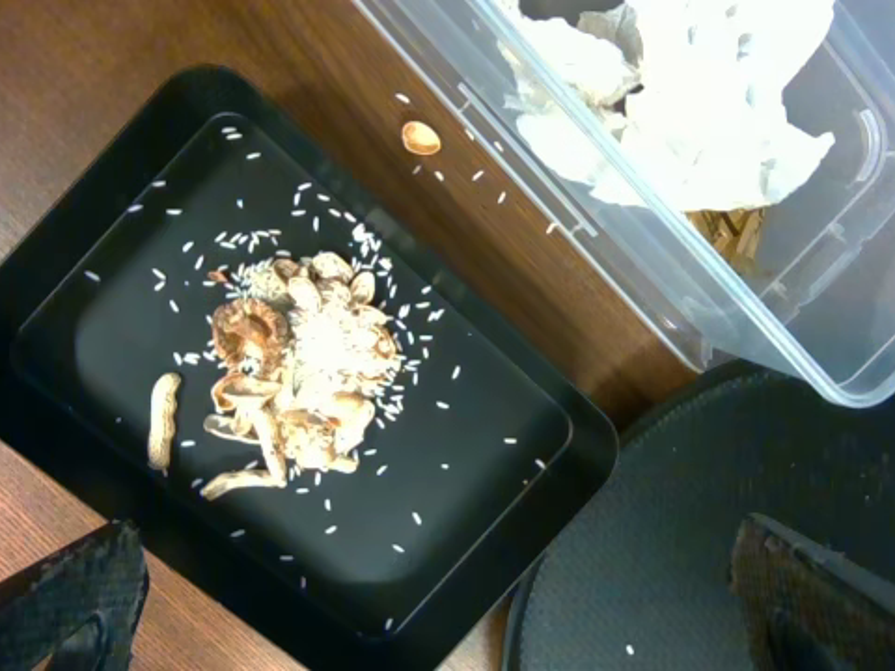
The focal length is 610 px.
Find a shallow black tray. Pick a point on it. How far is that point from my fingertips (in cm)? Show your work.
Where the fingertips would meet: pixel (437, 552), depth ≈ 9.5 cm
Shallow black tray: pixel (58, 343), depth ≈ 29.6 cm
Ahead = object depth - fingertip depth = 29.6 - 9.5 = 20.1 cm
Right of the fingertips ≈ -18.9 cm
Down from the fingertips ≈ -3.1 cm
Total distance = √(ahead² + right² + down²) = √(20.1² + (-18.9)² + (-3.1)²) = 27.8 cm
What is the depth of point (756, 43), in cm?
28.1
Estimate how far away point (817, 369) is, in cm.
23.2
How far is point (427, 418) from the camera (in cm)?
32.3
